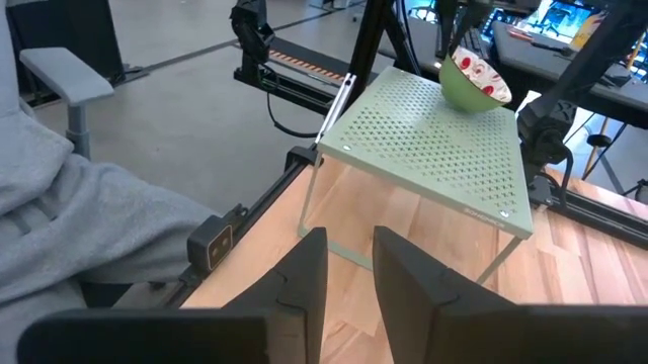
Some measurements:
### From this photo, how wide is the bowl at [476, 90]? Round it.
roughly 10 centimetres

